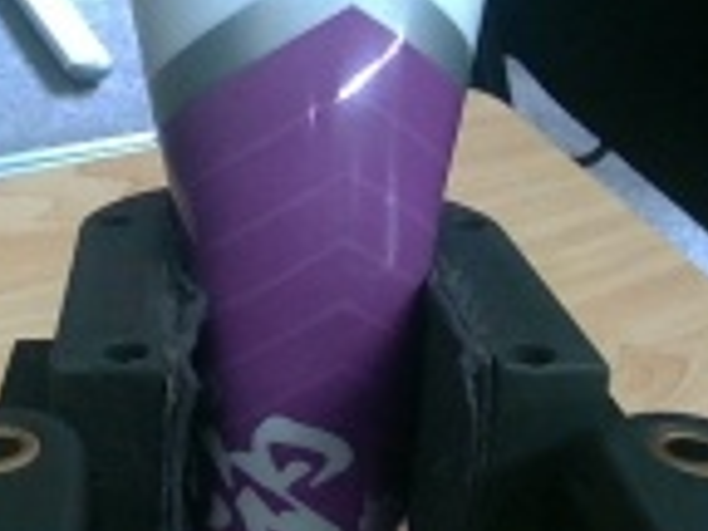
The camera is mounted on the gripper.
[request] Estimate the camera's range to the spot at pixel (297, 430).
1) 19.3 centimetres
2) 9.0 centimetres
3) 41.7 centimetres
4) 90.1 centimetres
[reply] 2
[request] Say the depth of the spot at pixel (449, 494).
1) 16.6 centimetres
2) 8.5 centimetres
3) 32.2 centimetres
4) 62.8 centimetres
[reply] 2
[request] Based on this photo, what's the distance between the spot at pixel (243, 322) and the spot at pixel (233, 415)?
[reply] 0.8 centimetres.
